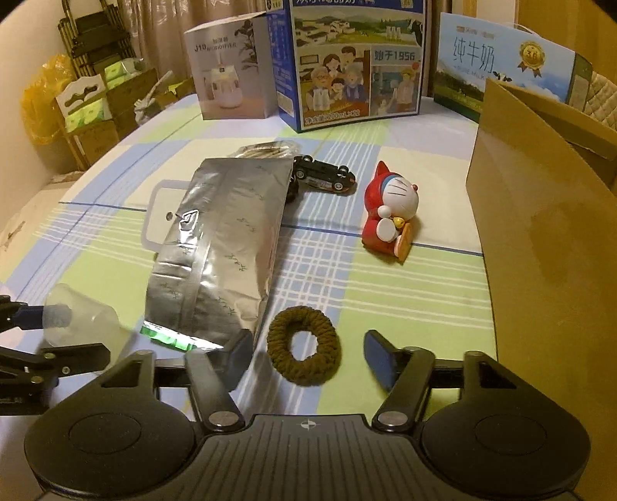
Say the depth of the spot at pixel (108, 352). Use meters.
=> approximately 0.148 m
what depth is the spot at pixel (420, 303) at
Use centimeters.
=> approximately 19.3 cm
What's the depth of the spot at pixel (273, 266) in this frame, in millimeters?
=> approximately 212 mm
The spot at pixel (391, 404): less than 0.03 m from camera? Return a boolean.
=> false
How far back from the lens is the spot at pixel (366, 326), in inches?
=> approximately 7.3 in
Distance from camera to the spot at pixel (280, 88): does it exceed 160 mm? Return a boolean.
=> true
